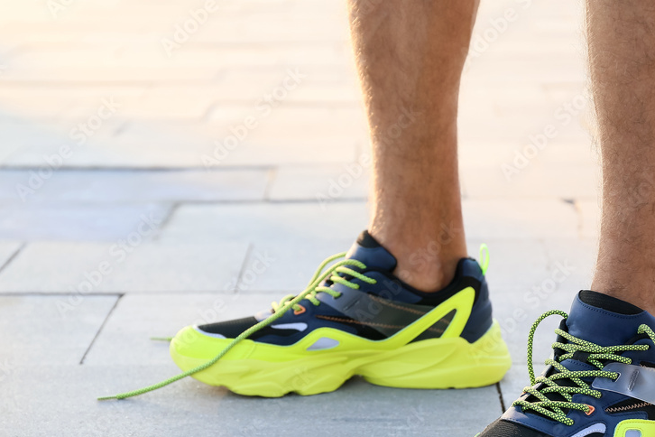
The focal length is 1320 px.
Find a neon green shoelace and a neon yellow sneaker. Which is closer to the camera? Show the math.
Neon green shoelace: pixel (567, 404), depth ≈ 100.9 cm
Neon yellow sneaker: pixel (353, 332), depth ≈ 120.8 cm
Comparison: 100.9 < 120.8
Answer: neon green shoelace
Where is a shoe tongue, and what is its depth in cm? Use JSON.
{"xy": [606, 319], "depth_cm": 102.0}
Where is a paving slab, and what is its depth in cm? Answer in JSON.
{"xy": [161, 417], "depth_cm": 118.0}
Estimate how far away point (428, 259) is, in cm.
120.5
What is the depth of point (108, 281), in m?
1.563
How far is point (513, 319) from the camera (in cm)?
140.8
